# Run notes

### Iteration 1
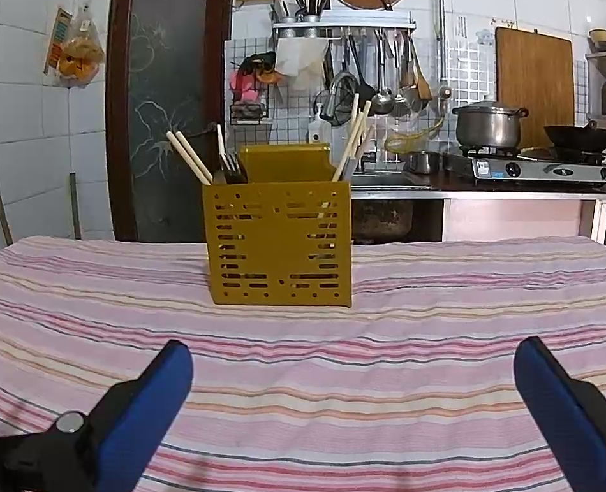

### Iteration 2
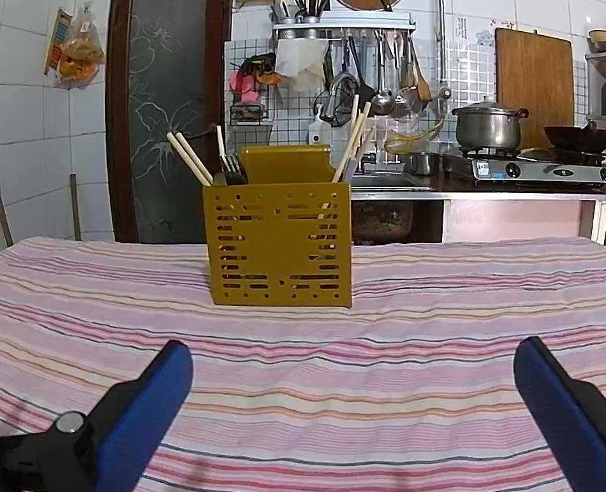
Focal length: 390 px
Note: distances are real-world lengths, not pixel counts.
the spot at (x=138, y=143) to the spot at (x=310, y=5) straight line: 1.02 m
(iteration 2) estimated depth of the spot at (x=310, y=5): 1.45 m
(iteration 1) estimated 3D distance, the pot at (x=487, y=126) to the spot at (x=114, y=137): 1.66 m
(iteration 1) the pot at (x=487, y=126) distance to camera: 1.21 m
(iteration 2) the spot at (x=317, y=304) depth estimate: 0.42 m
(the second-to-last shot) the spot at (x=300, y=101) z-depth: 1.61 m
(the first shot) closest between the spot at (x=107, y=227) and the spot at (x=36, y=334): The spot at (x=36, y=334)
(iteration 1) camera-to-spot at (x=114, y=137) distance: 1.74 m
